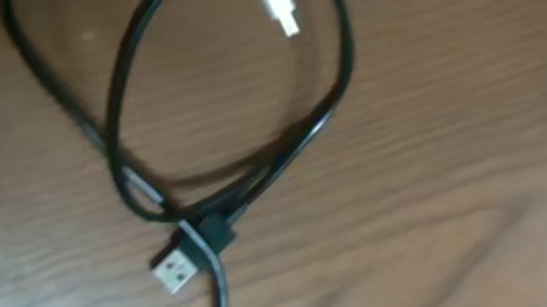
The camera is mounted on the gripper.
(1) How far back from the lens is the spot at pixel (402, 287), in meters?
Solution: 0.302 meters
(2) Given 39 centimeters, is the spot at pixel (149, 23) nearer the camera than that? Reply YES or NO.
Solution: YES
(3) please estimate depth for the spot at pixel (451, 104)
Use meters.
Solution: 0.316 meters
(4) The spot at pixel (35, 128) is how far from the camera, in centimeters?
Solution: 23.7 centimeters
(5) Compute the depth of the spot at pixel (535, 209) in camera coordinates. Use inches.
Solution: 13.3 inches
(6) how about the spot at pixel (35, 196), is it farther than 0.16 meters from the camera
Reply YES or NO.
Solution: YES
